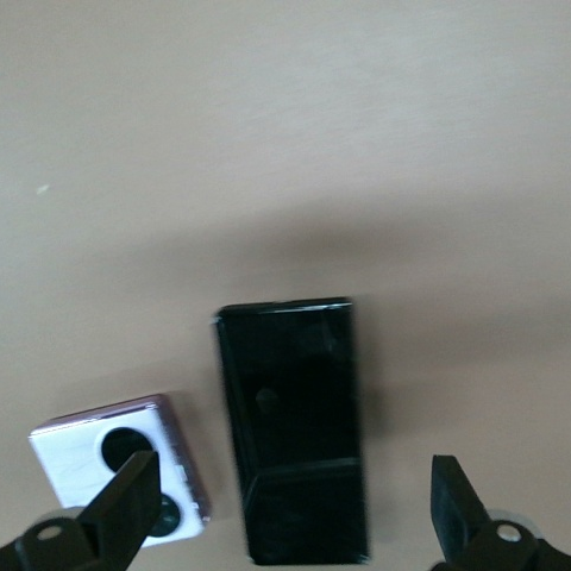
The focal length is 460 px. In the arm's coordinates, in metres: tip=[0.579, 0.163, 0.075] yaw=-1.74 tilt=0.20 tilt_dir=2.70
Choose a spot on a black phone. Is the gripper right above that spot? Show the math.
Black phone: at (289, 356)
Where the gripper would land: (313, 373)
Gap right in the image ≈ -0.012 m
Gap up in the image ≈ 0.010 m
Image right, in the arm's axes = (cos(yaw), sin(yaw)) = (cos(-1.74), sin(-1.74)) = (-0.168, -0.986)
Image up, in the arm's axes = (-sin(yaw), cos(yaw)) = (0.986, -0.168)
Move = gap right × image right + gap up × image up = -0.012 × (-0.168, -0.986) + 0.010 × (0.986, -0.168) = (0.012, 0.010) m
Target = tip + move = (0.579, 0.163) + (0.012, 0.010) = (0.591, 0.173) m
Length of the move = √(0.012² + 0.010²) = 0.016 m
Lined up (within 0.02 m)? 0.016 < 0.02, so yes
